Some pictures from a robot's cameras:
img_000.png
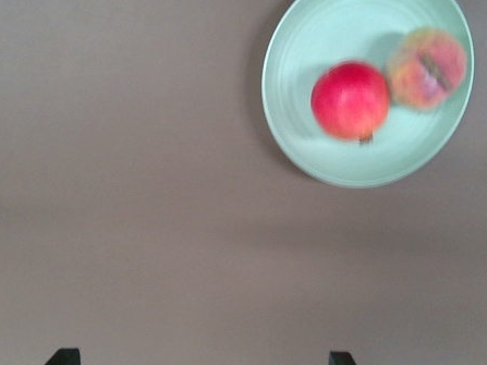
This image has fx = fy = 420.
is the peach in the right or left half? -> right
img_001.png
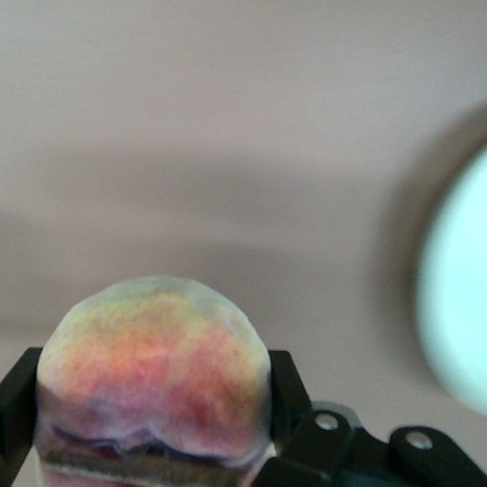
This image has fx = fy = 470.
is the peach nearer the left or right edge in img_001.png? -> left
